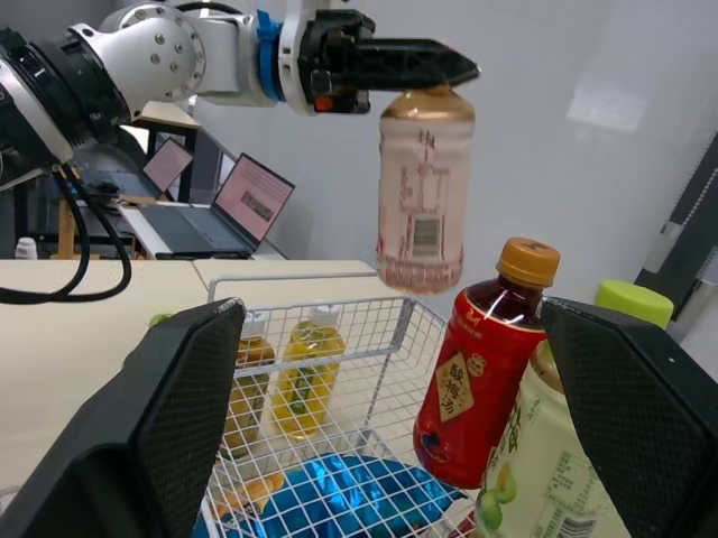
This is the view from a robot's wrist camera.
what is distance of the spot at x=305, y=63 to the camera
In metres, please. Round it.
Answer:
0.29 metres
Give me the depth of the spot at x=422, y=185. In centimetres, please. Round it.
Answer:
27 centimetres
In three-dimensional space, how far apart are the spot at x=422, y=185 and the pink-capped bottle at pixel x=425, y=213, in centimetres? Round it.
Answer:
2 centimetres
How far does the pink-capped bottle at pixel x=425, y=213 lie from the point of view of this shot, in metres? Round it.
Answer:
0.28 metres
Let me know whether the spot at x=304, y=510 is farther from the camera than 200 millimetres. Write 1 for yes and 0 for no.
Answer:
1
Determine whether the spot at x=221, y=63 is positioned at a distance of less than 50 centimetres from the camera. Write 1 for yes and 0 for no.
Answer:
1
